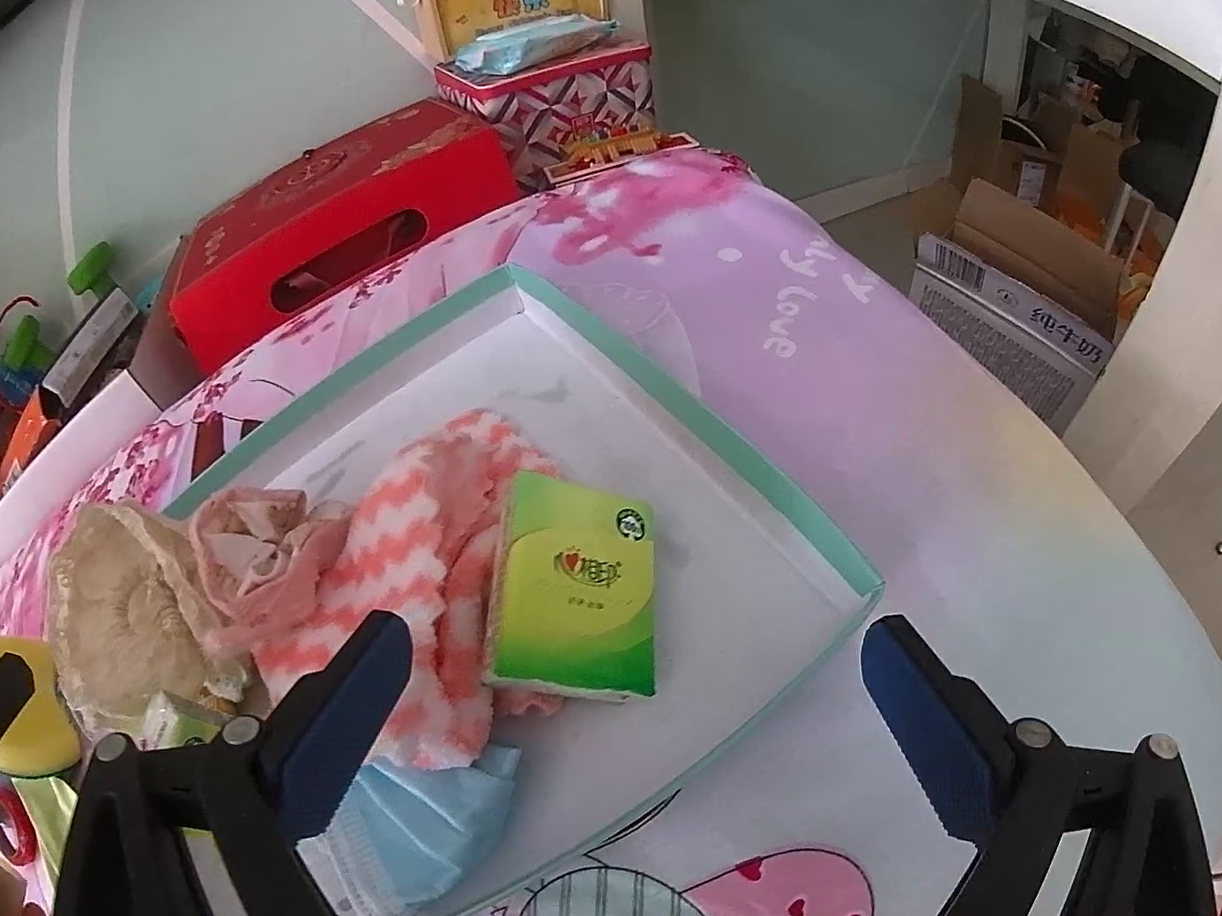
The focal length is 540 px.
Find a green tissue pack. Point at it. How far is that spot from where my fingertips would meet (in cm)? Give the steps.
Where the fingertips would meet: at (636, 606), depth ≈ 12.9 cm
Green tissue pack: at (574, 593), depth ≈ 15.0 cm
Forward = object depth - fingertip depth = 15.0 - 12.9 = 2.1 cm
Right of the fingertips ≈ -1.7 cm
Down from the fingertips ≈ 0.2 cm
Straight-line distance = √(forward² + right² + down²) = √(2.1² + (-1.7)² + 0.2²) = 2.7 cm
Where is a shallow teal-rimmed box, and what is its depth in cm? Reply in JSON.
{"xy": [689, 406], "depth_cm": 19.5}
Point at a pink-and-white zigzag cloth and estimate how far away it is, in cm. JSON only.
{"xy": [437, 540], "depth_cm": 15.0}
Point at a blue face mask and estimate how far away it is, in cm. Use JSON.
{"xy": [420, 822], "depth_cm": 12.0}
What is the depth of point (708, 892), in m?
0.122
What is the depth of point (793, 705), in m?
0.153
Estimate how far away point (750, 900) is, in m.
0.118
